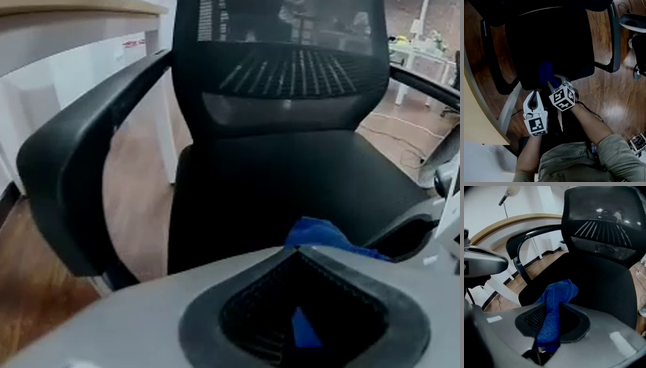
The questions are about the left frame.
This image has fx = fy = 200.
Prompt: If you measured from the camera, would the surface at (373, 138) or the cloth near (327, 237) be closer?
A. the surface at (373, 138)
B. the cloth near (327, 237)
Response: B

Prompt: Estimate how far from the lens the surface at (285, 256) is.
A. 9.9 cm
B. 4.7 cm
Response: A

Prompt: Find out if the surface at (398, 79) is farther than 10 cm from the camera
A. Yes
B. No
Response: A

